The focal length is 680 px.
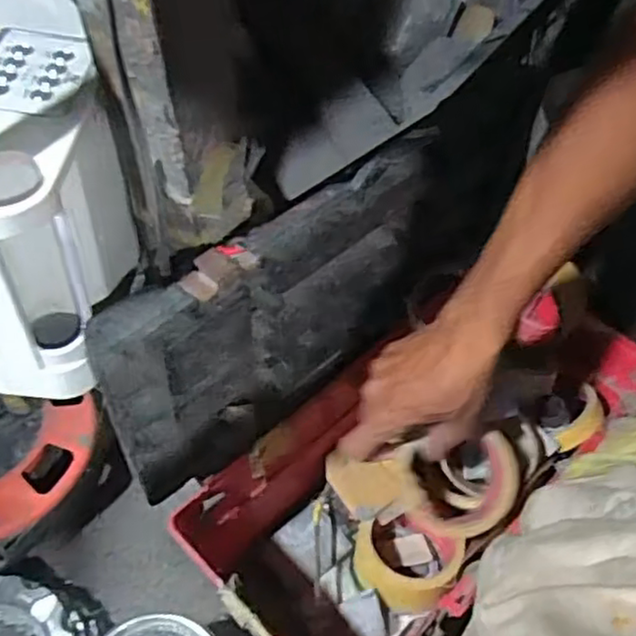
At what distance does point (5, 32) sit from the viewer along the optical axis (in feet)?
1.202

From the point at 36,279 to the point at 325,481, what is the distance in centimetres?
36.3

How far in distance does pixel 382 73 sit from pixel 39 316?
2.230 ft

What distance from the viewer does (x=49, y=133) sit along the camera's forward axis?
328mm

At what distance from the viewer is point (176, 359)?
0.416 metres

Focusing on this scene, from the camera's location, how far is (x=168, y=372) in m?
0.422

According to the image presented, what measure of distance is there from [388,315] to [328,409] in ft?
0.331

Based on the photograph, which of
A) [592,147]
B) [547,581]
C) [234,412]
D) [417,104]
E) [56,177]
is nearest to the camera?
[547,581]

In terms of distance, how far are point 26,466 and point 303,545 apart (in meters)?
0.258

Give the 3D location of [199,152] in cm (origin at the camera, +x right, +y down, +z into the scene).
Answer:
(-6.4, -8.9, 36.7)

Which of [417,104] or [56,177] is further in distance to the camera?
[417,104]

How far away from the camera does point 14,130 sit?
326 mm

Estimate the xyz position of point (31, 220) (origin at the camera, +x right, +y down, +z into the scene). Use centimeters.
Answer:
(-12.7, -4.3, 30.1)

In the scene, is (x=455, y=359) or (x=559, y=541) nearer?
(x=559, y=541)

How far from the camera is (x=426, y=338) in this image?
19.38 inches

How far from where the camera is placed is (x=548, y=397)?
1.983ft

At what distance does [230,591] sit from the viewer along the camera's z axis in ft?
1.548

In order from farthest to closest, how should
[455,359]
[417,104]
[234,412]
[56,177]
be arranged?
1. [417,104]
2. [234,412]
3. [455,359]
4. [56,177]

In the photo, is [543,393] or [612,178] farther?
[543,393]

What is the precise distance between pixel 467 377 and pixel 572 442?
0.624 ft

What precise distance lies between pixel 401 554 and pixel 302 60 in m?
0.639

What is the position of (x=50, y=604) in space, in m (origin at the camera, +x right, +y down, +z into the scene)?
(-0.219, 0.235, 0.559)

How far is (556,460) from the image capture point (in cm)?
59.3
